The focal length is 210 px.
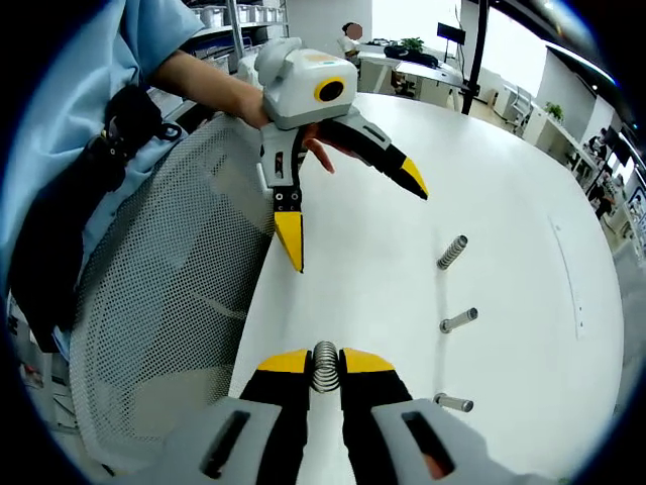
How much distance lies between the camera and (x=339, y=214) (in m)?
0.287

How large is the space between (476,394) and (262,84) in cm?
37.4

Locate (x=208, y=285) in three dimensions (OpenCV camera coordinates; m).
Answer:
(-0.136, 0.040, 0.217)

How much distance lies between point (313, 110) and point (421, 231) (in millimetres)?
205

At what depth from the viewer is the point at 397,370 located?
0.185 metres

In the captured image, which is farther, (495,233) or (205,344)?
(495,233)

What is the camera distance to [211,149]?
0.696 feet

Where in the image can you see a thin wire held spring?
[325, 366]

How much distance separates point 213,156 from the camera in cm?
21.7

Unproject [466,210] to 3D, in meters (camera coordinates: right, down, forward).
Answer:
(0.227, -0.065, 0.288)

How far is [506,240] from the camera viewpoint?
0.843ft

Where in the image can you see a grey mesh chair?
(171, 302)

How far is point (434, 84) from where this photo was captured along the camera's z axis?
179.8cm

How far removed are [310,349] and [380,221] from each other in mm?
182

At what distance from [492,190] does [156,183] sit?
53.0cm

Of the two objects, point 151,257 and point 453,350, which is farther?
point 453,350

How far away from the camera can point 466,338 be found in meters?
0.193

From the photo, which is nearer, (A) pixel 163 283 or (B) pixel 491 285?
(A) pixel 163 283

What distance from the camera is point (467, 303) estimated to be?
21.4 cm
